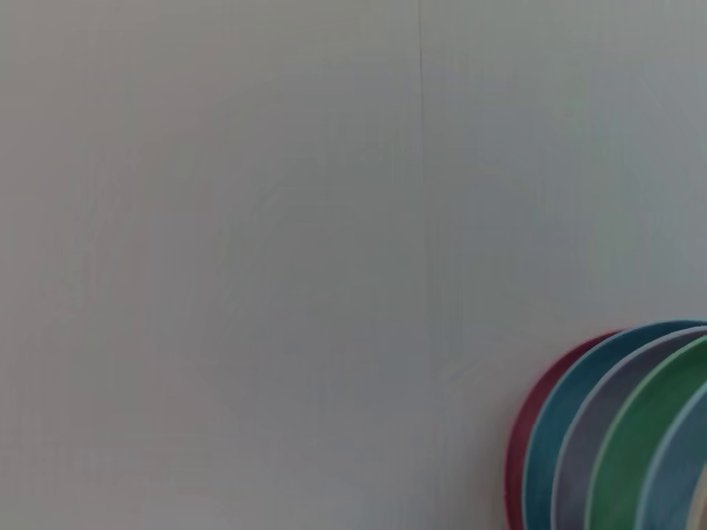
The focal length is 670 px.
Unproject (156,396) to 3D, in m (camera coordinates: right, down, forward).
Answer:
(-0.100, 0.068, 0.358)

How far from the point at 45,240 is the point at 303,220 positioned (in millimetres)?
137

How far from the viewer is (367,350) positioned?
0.36 metres

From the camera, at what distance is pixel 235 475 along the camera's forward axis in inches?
14.03

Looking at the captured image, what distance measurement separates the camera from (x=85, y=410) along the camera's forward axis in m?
0.36

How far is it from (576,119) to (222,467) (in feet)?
0.89

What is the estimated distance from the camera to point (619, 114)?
1.255ft

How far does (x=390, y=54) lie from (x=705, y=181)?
7.53 inches

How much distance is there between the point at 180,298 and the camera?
36.2 cm

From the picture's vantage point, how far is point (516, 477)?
35.0 centimetres

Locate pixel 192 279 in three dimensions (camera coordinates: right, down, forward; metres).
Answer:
(-0.083, 0.006, 0.363)

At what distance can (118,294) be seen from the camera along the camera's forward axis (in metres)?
0.36

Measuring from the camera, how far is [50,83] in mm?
366

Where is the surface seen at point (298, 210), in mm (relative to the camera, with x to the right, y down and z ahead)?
(-26, -32, 368)

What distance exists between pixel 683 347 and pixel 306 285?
7.23 inches

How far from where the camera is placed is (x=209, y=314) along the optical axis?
36.2cm

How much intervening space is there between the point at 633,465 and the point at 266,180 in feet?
0.74

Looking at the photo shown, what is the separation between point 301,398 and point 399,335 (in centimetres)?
6.3
